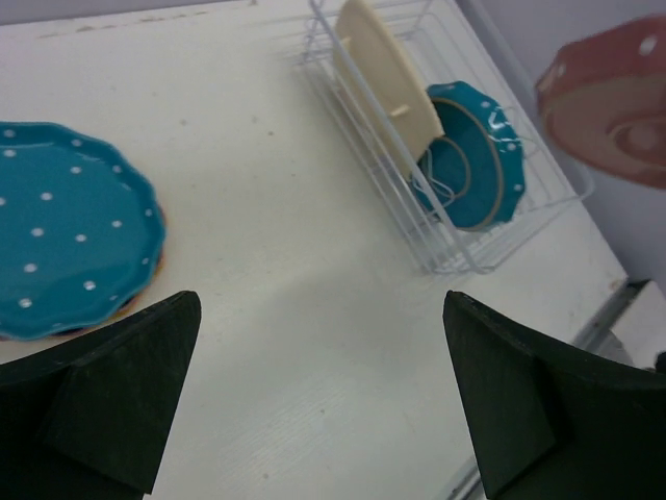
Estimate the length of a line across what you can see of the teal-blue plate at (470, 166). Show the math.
True span ≈ 16.7 cm
Edge pixels: (466, 84), (476, 230)
Apparent span = √((476 − 466)² + (230 − 84)²) = 146 px
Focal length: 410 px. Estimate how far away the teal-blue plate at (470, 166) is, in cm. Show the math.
Distance from the camera = focal length × true span ÷ apparent span = 410 × 16.7 ÷ 146 = 46.9 cm
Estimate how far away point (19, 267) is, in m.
0.33
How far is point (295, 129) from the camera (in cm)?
54.7
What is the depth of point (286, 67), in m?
0.57
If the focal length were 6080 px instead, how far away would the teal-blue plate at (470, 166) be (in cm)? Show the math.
Distance from the camera = focal length × true span ÷ apparent span = 6080 × 16.7 ÷ 146 = 695.5 cm
